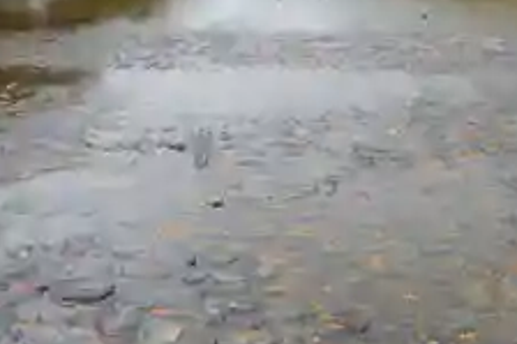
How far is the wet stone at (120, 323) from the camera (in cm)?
662.1
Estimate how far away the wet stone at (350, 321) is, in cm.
663.1
